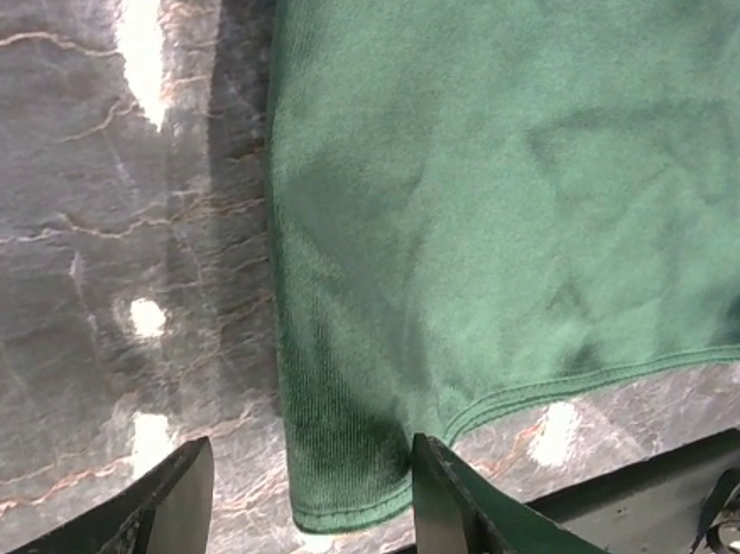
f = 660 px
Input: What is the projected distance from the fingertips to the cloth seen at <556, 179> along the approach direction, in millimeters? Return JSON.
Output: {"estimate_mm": 67}
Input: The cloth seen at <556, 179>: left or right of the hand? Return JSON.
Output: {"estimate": "right"}
